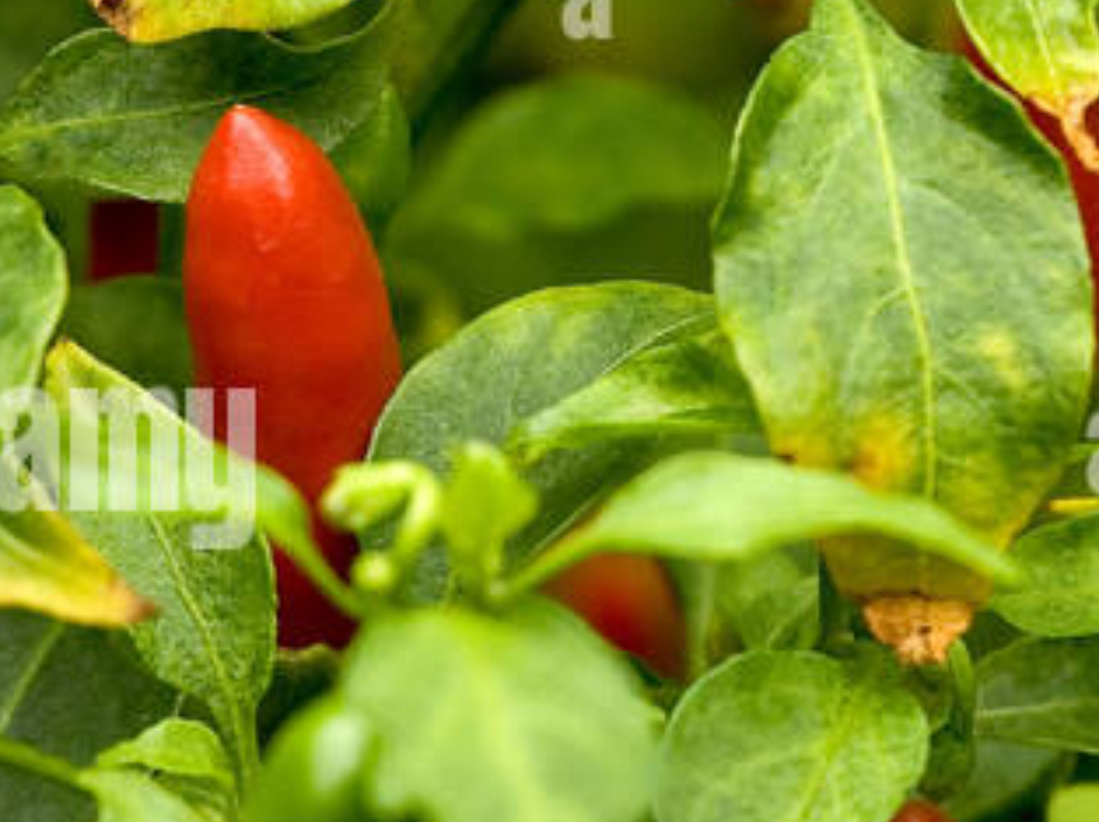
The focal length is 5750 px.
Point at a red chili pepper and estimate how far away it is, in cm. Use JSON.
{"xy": [288, 316], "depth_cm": 30.0}
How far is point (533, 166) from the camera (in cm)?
39.1
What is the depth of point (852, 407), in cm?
29.9
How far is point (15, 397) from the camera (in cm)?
29.3
